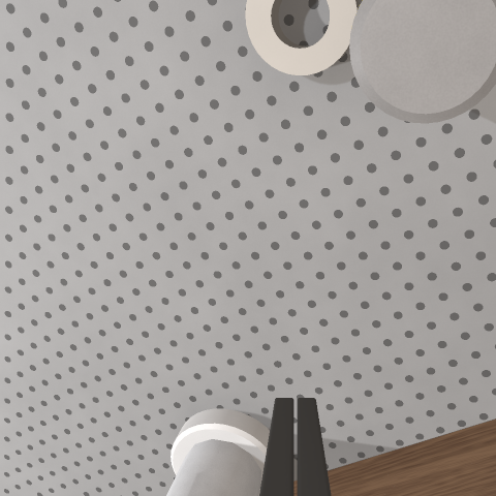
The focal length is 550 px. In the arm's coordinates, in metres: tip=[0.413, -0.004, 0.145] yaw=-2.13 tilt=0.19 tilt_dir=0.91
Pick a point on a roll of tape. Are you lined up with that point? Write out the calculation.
Roll of tape: pixel (293, 53)
Where the gripper would land: (367, 165)
Gap right in the image: about -0.041 m
Gap up in the image: about 0.066 m
Image right, in the arm's axes = (cos(yaw), sin(yaw)) = (cos(-2.13), sin(-2.13)) = (-0.531, -0.848)
Image up, in the arm's axes = (-sin(yaw), cos(yaw)) = (0.848, -0.531)
Move = gap right * image right + gap up * image up = -0.041 * (-0.531, -0.848) + 0.066 * (0.848, -0.531) = (0.078, 0.000) m
New position = tip + move = (0.413, -0.004) + (0.078, 0.000) = (0.491, -0.004) m
Distance to move = sqrt(0.078^2 + 0.000^2) = 0.078 m
Lined up (within 0.02 m)? 0.078 >= 0.02, so no
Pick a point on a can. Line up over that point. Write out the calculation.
Can: pixel (429, 55)
Where the gripper would land: (367, 165)
Gap right in the image: about 0.026 m
Gap up in the image: about 0.074 m
Image right, in the arm's axes = (cos(yaw), sin(yaw)) = (cos(-2.13), sin(-2.13)) = (-0.531, -0.848)
Image up, in the arm's axes = (-sin(yaw), cos(yaw)) = (0.848, -0.531)
Move = gap right * image right + gap up * image up = 0.026 * (-0.531, -0.848) + 0.074 * (0.848, -0.531) = (0.049, -0.061) m
New position = tip + move = (0.413, -0.004) + (0.049, -0.061) = (0.462, -0.065) m
Distance to move = sqrt(0.049^2 + (-0.061)^2) = 0.078 m
Lined up already (within 0.02 m)? 0.078 >= 0.02, so no
